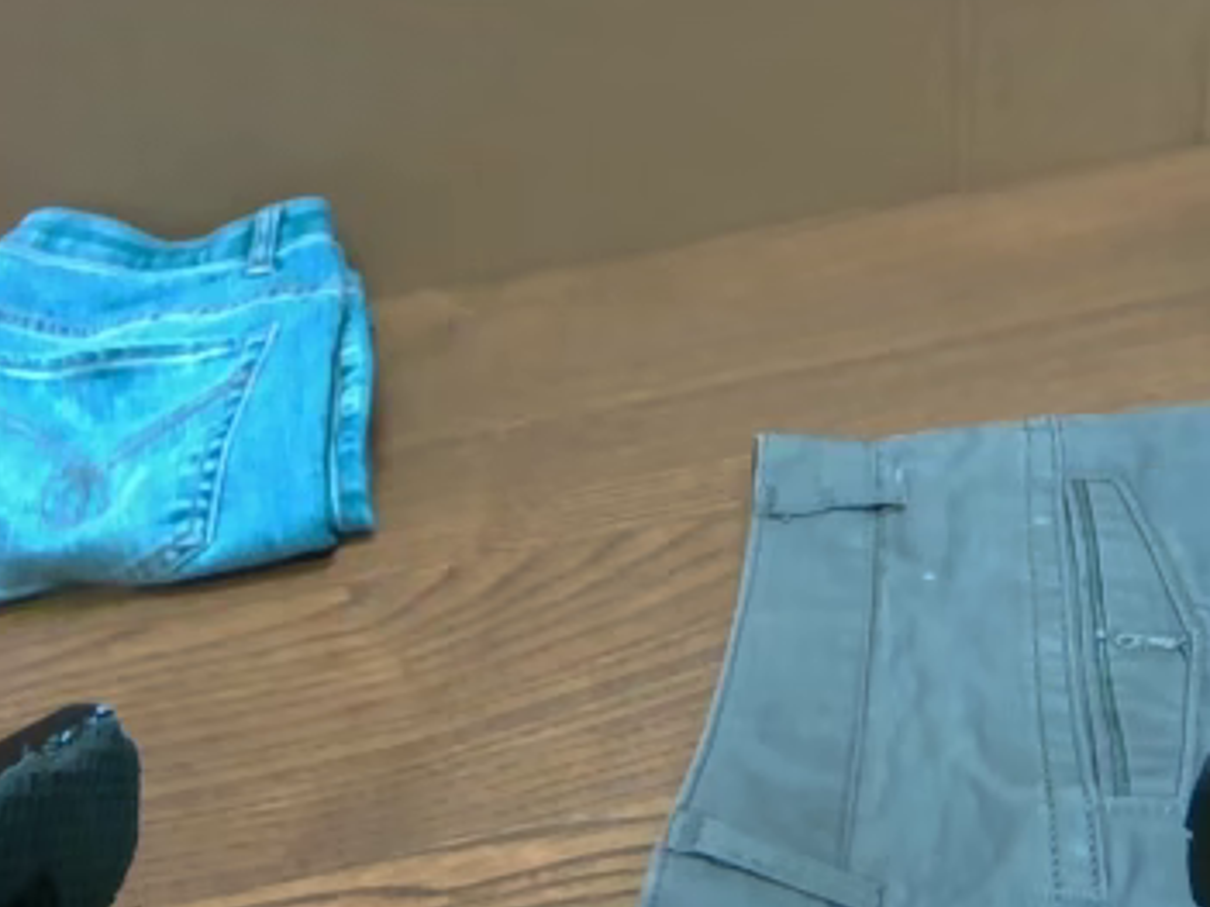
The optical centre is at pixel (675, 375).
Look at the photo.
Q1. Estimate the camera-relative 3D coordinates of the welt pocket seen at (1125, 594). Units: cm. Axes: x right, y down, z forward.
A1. [13.8, 6.7, 34.2]

